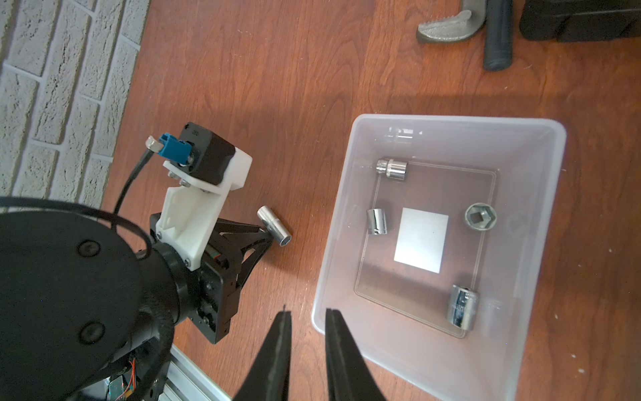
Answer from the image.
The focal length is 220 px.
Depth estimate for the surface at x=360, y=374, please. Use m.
0.062 metres
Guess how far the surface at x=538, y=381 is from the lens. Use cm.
15.3 centimetres
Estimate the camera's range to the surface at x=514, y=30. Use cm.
18.4 centimetres
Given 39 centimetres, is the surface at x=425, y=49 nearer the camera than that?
Yes
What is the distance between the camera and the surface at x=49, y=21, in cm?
45.0 centimetres
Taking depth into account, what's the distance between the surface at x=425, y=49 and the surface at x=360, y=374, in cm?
25.5 centimetres
